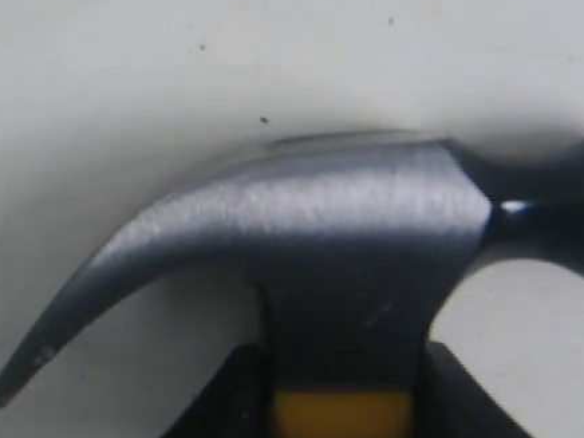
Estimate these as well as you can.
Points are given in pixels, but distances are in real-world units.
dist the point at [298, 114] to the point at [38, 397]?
Best guess: 7.8 centimeters.
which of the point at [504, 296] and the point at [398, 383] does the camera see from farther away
I think the point at [504, 296].
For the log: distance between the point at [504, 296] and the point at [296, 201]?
Looks like 5.8 centimeters.
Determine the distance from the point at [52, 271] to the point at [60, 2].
5.0 centimeters or so.
